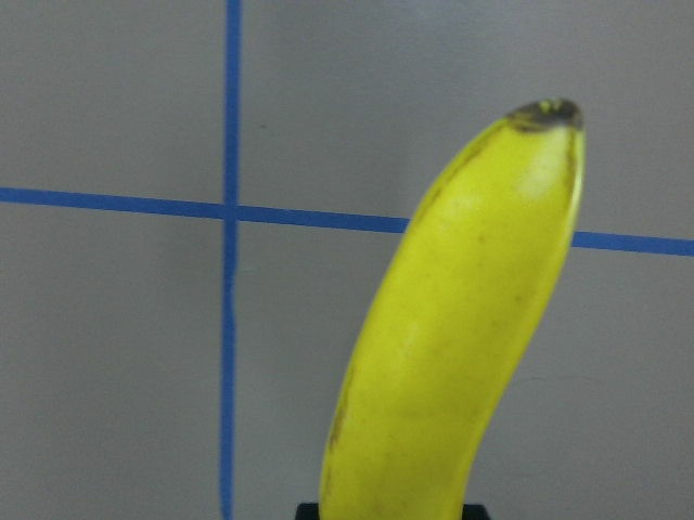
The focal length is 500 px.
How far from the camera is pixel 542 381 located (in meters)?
0.332

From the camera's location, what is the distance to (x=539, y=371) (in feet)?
1.088

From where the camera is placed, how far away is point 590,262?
0.320 m

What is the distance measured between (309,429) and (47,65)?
1.007 ft

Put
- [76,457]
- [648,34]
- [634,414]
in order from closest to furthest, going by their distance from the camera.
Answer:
[648,34], [634,414], [76,457]

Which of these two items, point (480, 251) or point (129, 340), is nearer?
point (480, 251)

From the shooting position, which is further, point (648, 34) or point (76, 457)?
point (76, 457)

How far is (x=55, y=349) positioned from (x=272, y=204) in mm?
193

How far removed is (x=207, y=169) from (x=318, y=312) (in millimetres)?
122

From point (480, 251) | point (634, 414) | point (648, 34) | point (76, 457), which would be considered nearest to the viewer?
point (480, 251)

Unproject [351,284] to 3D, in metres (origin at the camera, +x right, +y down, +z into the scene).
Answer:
(0.003, 0.018, 0.336)

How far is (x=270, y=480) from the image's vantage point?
0.359m

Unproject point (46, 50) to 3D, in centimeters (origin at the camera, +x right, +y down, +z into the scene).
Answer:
(-20.3, -14.0, 33.5)

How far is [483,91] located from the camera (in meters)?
0.313

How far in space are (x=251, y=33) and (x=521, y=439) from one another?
1.059 ft

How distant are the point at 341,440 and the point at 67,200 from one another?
313 millimetres

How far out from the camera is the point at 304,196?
1.088 ft

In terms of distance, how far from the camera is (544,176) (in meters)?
0.100

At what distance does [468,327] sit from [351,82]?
0.824 feet

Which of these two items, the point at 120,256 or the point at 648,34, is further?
the point at 120,256

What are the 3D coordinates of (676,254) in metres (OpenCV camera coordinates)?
(0.208, -0.003, 0.315)

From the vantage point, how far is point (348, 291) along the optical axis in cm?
33.7

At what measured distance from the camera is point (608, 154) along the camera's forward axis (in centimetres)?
31.1
